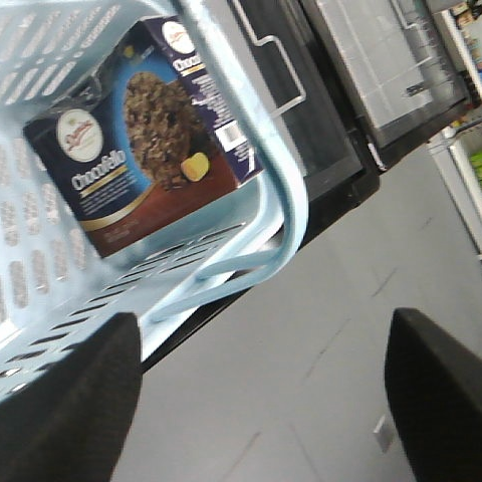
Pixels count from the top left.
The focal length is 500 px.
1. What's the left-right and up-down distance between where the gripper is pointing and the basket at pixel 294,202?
Right: 0.012 metres, up: 0.006 metres.
